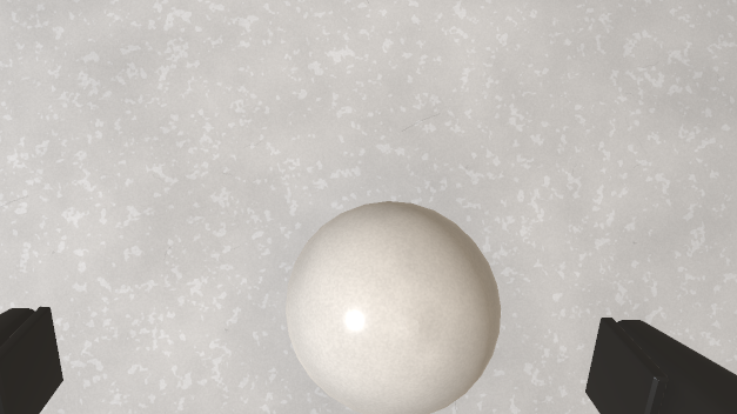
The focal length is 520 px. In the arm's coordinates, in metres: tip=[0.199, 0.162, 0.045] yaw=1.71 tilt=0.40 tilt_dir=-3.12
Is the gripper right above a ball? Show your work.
Ball: pixel (393, 309)
Spot straight below the gripper: (315, 313)
Error right in the image: about 0.020 m
Error up in the image: about 0.002 m
Image right, in the arm's axes = (cos(yaw), sin(yaw)) = (cos(1.71), sin(1.71)) = (-0.139, 0.990)
Image up, in the arm's axes = (-sin(yaw), cos(yaw)) = (-0.990, -0.139)
Move = error right * image right + error up * image up = 0.020 * (-0.139, 0.990) + 0.002 * (-0.990, -0.139) = (-0.005, 0.020) m
New position = tip + move = (0.199, 0.162) + (-0.005, 0.020) = (0.194, 0.182) m
Distance to move = sqrt((-0.005)^2 + 0.020^2) = 0.021 m
Lined up (within 0.02 m)? 0.021 >= 0.02, so no
